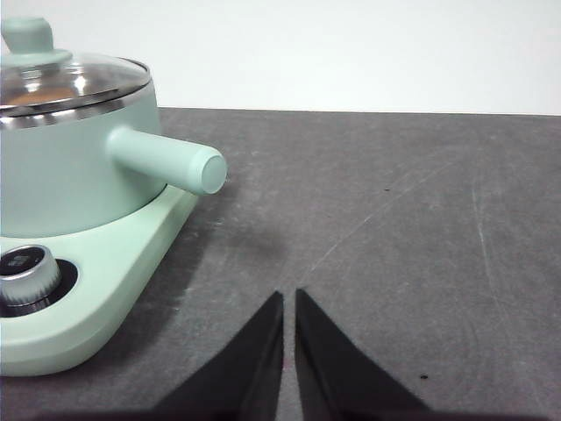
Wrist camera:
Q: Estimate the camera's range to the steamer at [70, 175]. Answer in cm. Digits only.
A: 26.8
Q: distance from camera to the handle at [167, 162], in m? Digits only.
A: 0.250
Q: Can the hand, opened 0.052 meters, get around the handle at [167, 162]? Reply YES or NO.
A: YES
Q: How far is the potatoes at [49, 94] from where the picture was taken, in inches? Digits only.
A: 9.9
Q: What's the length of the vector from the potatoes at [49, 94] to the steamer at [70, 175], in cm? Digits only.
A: 5.3
